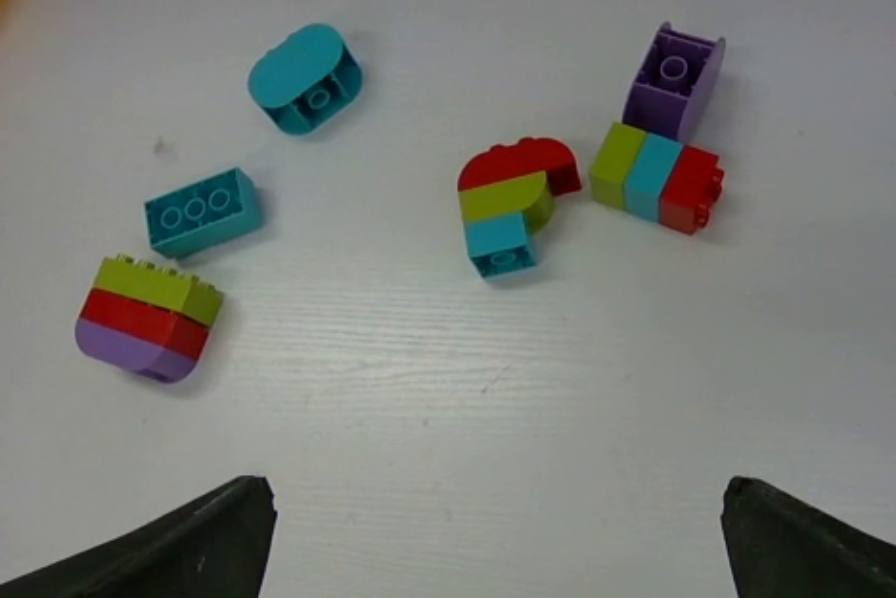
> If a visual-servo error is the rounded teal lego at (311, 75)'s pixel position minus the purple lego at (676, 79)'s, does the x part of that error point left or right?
left
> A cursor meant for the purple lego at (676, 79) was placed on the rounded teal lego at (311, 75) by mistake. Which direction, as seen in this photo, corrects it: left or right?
right
